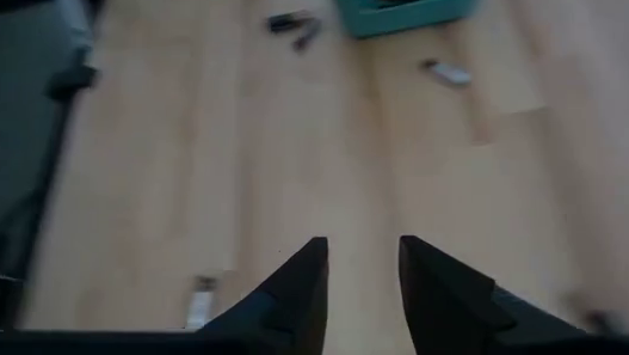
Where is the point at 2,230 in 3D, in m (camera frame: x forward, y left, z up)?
(0.356, 0.285, -0.048)

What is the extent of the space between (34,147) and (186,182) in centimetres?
20.0

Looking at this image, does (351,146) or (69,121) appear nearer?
(351,146)

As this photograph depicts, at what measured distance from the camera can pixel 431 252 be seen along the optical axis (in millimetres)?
90

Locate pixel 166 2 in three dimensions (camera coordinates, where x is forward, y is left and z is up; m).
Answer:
(0.489, 0.184, 0.217)

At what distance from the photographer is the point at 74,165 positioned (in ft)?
1.306

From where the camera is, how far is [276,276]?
7.9 cm

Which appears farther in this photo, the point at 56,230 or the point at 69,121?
the point at 69,121

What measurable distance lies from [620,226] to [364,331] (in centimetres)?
19.4

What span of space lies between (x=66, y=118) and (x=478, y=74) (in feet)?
1.413

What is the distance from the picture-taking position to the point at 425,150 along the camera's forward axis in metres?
0.324

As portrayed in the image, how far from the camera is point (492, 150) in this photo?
0.311m

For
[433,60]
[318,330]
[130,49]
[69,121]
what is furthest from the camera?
[130,49]

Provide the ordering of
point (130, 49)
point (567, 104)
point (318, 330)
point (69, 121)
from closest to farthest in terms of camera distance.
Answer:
point (318, 330), point (567, 104), point (69, 121), point (130, 49)

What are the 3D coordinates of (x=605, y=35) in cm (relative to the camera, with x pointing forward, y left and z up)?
(33.7, -25.8, 12.6)

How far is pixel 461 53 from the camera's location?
36.0cm

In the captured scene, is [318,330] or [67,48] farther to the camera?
[67,48]

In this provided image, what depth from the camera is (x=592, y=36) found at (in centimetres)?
33.9

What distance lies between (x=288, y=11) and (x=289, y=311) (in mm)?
425

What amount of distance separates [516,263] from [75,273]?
35.9 centimetres

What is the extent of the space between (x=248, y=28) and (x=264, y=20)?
0.062 feet

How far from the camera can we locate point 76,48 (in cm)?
48.2

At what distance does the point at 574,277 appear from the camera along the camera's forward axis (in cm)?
25.7
